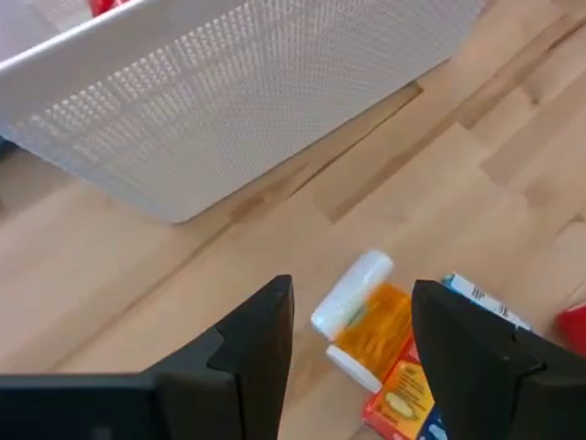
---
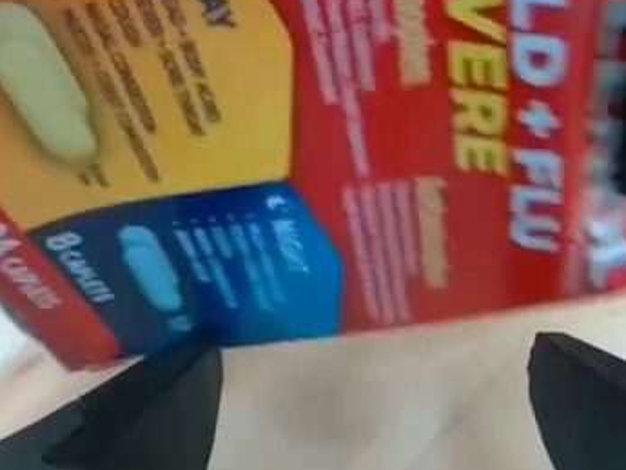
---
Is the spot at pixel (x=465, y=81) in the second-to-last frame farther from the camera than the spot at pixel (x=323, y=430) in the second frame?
yes
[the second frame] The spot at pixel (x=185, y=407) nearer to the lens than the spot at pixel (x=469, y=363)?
yes
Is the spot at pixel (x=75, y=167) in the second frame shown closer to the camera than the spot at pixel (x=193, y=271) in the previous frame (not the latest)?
yes
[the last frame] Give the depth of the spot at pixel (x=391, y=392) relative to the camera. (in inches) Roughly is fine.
6 inches
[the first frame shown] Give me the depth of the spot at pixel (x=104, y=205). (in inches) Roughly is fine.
14 inches
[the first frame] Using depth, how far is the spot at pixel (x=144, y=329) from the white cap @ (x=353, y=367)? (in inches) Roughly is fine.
7 inches
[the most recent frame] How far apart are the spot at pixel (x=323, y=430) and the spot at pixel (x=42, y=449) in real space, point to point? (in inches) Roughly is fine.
4 inches
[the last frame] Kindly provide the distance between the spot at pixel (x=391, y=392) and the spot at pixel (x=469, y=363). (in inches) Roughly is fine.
1 inch
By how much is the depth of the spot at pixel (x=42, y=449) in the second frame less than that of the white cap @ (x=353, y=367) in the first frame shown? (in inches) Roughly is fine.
9 inches
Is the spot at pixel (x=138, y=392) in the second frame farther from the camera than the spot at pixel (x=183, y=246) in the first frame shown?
no
